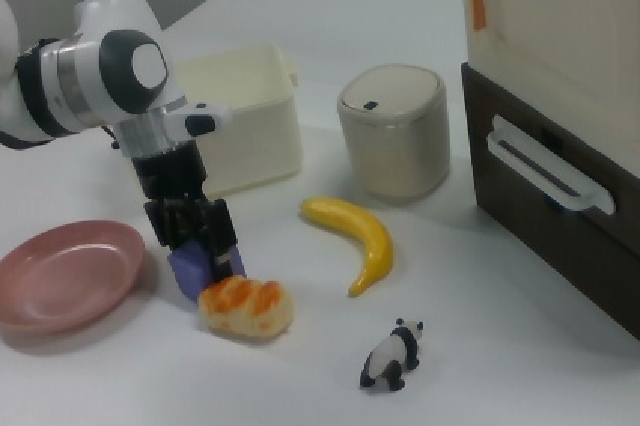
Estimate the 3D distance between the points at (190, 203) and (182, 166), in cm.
4.4
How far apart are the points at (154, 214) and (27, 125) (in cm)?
22.6
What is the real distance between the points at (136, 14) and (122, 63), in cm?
10.1
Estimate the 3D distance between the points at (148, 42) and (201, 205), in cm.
19.7
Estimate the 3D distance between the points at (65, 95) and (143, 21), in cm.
13.7
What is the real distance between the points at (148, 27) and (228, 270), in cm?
29.2
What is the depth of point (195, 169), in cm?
105.4
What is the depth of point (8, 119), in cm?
91.7
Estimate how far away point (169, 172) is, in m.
1.033
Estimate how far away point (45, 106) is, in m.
0.915
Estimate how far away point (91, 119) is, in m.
0.929
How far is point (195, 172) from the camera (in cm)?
105.3
